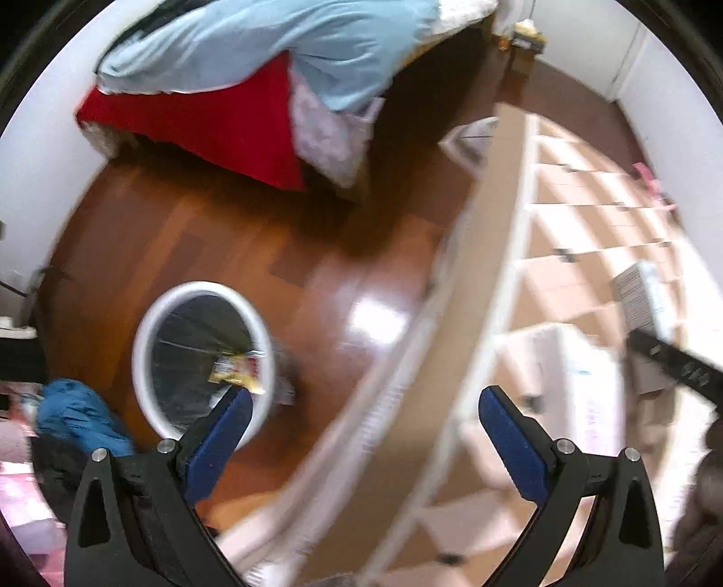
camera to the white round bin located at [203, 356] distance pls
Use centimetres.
48.9
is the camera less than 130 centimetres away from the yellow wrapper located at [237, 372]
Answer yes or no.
Yes
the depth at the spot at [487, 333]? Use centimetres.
17.2
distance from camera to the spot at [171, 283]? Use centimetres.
69.5
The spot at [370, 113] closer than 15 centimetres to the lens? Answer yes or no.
No
